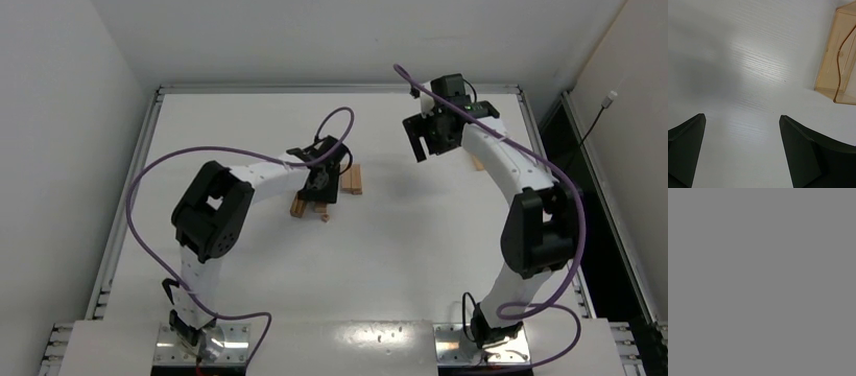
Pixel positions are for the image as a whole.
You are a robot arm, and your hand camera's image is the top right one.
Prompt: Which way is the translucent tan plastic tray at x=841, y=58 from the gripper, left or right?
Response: Right, no doubt.

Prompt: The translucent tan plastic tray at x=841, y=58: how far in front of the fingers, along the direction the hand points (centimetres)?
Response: Close to 16.3 centimetres.

